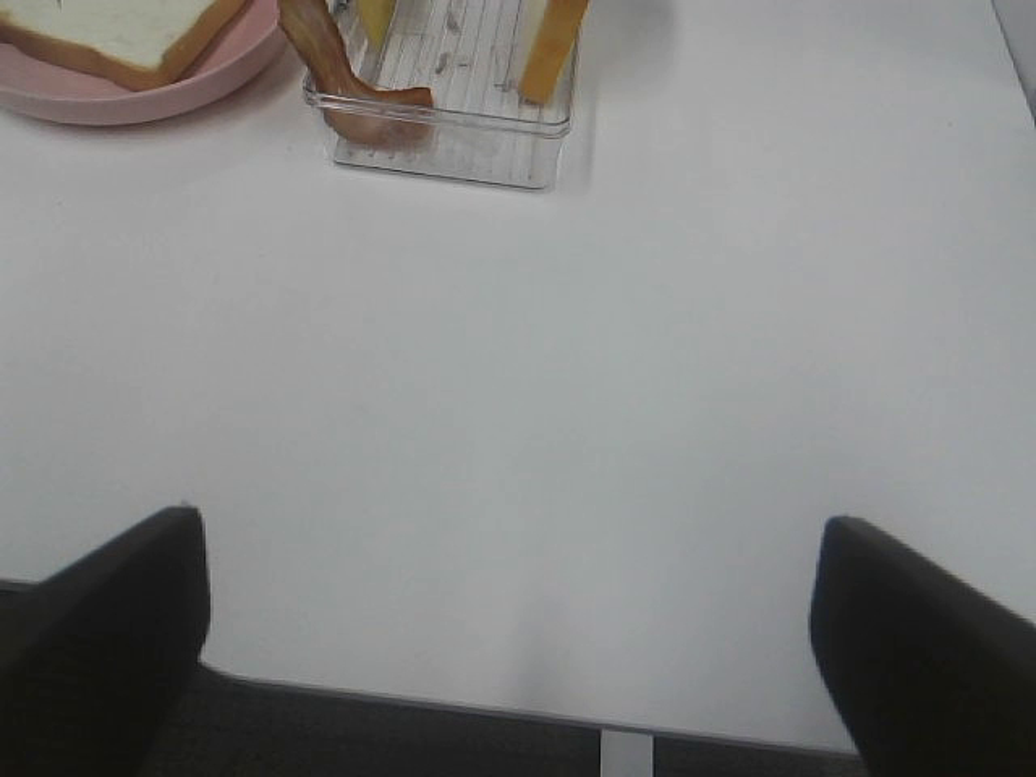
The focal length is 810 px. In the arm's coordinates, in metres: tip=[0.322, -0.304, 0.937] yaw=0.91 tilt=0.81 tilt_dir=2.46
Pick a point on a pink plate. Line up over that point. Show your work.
Pink plate: at (41, 89)
Where the gripper would land: (493, 675)
Error right in the picture ≈ -0.242 m
Error up in the picture ≈ 0.293 m
Picture right, in the arm's axes = (cos(yaw), sin(yaw)) = (cos(0.91), sin(0.91)) = (0.614, 0.790)
Picture up, in the arm's axes = (-sin(yaw), cos(yaw)) = (-0.790, 0.614)
Move = error right × picture right + error up × picture up = -0.242 × (0.614, 0.790) + 0.293 × (-0.790, 0.614) = (-0.380, -0.011) m
New position = tip + move = (0.322, -0.304) + (-0.380, -0.011) = (-0.058, -0.315) m
Distance to move = √((-0.380)² + (-0.011)²) = 0.380 m
Already lined up (within 0.02 m)? 0.380 ≥ 0.02, so no
